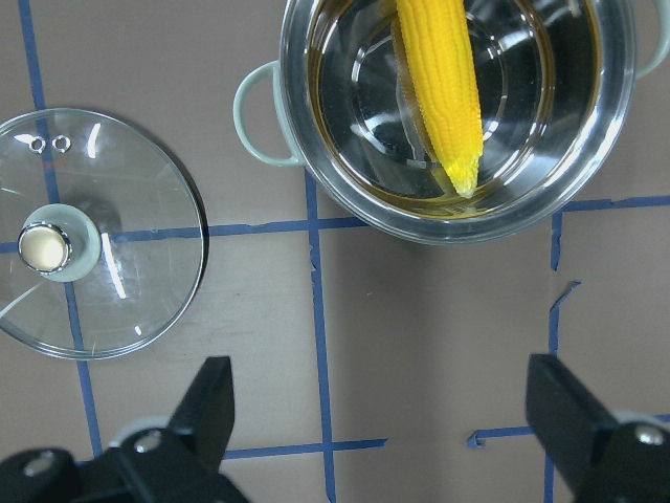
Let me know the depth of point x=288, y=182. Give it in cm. ~46.6 centimetres
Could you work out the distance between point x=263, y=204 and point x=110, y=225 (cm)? ~14.8 centimetres
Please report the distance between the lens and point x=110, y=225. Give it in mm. ~468 millimetres
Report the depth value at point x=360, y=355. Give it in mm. ~502 millimetres
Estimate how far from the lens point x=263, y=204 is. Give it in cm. ~47.0 centimetres
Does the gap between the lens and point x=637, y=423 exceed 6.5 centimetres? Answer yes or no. Yes
